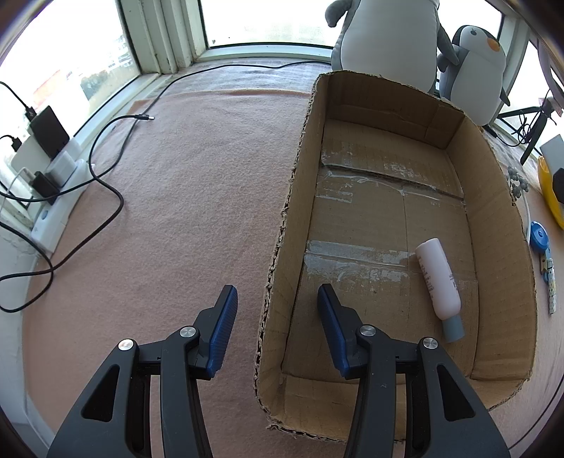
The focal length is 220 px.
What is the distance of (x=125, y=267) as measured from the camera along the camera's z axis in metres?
0.14

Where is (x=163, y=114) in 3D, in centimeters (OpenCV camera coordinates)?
(-16.1, -17.1, 24.4)

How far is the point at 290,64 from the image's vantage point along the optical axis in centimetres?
31.2

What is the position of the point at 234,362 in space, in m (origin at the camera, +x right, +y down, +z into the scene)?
(-0.026, 0.079, 0.116)

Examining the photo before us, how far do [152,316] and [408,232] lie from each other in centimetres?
20.0

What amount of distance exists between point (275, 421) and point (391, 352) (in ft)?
0.16

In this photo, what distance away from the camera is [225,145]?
0.656 feet

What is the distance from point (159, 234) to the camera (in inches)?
6.21

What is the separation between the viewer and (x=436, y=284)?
0.11 m

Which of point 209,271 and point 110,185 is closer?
point 209,271

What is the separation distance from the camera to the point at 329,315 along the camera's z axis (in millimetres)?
94

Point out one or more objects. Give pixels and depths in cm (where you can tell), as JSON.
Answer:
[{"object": "cardboard box", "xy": [504, 197]}, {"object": "white bottle", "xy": [439, 278], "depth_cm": 10.9}]

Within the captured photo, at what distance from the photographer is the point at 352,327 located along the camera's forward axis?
3.18 inches

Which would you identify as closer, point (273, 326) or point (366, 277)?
point (273, 326)

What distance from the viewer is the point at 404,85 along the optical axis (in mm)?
151

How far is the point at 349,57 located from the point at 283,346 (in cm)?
35.6

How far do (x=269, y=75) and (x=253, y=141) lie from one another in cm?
19.1

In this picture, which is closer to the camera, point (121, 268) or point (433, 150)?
point (121, 268)
